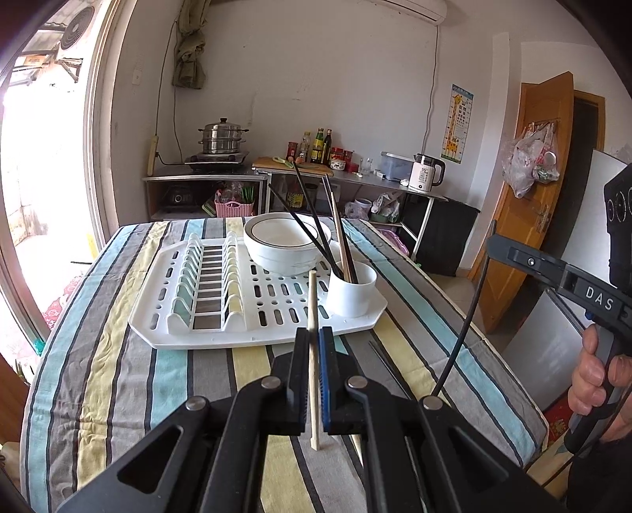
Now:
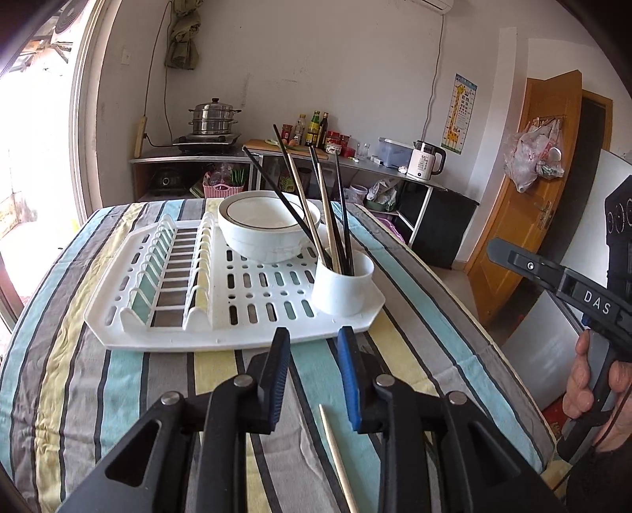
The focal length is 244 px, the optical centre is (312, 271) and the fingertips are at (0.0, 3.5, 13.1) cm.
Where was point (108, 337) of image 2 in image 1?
[154, 338]
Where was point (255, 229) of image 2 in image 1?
[277, 247]
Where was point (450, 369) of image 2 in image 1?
[444, 360]
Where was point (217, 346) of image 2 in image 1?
[252, 342]
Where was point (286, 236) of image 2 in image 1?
[304, 253]
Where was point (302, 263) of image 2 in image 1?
[317, 275]
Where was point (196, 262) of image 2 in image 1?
[226, 275]
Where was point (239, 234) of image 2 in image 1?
[263, 252]
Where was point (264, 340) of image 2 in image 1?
[290, 336]
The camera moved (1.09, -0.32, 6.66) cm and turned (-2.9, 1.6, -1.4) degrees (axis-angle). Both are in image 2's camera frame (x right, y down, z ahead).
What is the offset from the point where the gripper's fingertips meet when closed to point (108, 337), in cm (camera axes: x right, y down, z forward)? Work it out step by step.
Match in image 1: (154, 338)
Lens distortion: too large to triangulate
Estimated depth ≈ 18.7 cm
Right of the camera ≈ -22.2 cm
Down from the camera ≈ 7.1 cm
Offset = (right, down, depth) - fingertips = (-22.2, 7.1, 18.7) - (0.0, 3.5, 13.1) = (-22.2, 3.6, 5.6) cm
Between the fingers? no
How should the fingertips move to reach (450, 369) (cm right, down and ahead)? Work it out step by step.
Match in image 1: (444, 360)
Lens distortion: too large to triangulate
Estimated depth ≈ 26.0 cm
Right of the camera ≈ 17.9 cm
Down from the camera ≈ 12.7 cm
Offset = (right, down, depth) - fingertips = (17.9, 12.7, 26.0) - (0.0, 3.5, 13.1) = (17.9, 9.2, 12.9) cm
Between the fingers? no
